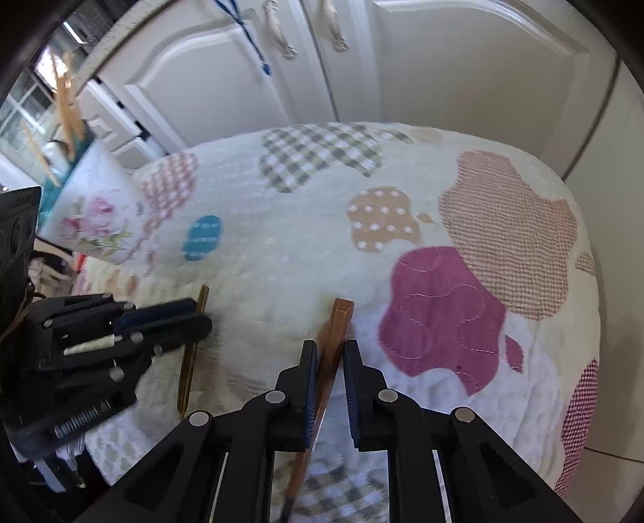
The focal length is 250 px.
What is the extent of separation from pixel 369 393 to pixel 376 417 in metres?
0.011

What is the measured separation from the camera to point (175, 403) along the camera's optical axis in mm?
134

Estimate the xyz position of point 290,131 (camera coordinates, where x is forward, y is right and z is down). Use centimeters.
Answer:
(21.1, -3.0, -12.3)

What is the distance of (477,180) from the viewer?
148mm

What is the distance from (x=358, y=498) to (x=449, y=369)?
0.089 metres

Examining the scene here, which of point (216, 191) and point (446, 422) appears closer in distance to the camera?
point (446, 422)

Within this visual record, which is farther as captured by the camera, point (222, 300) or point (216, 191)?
point (216, 191)

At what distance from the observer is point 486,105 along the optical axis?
0.835ft

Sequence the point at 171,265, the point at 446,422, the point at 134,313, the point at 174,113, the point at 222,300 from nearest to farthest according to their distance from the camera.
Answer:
the point at 446,422
the point at 134,313
the point at 222,300
the point at 171,265
the point at 174,113

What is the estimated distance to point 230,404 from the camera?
4.98 inches

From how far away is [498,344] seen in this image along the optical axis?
10.6 centimetres

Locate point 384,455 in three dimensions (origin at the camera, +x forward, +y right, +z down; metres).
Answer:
(0.097, 0.033, 0.099)

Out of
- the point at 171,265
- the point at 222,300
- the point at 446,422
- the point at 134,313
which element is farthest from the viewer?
the point at 171,265

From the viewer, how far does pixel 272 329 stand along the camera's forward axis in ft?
0.462

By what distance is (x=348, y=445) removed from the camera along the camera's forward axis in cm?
10.3

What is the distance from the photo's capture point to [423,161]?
16.4cm

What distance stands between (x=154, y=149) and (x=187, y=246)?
0.504 m

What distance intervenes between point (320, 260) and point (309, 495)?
0.144 metres

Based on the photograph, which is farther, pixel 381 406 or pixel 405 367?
pixel 405 367

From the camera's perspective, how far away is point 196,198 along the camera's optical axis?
20.8 centimetres

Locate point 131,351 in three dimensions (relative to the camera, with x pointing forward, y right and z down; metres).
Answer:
(0.087, -0.092, 0.040)

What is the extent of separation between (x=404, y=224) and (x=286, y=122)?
36.0cm

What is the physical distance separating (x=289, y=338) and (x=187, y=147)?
571 millimetres
